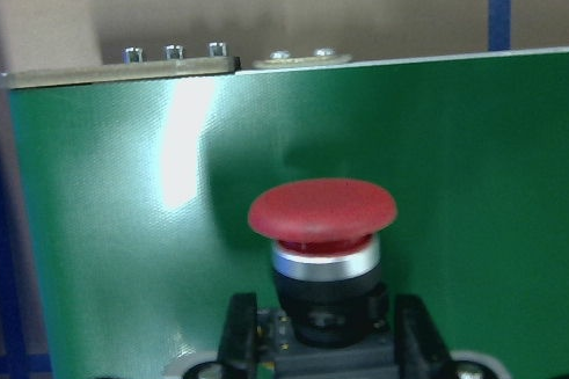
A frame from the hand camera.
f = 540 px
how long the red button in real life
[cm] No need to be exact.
4 centimetres
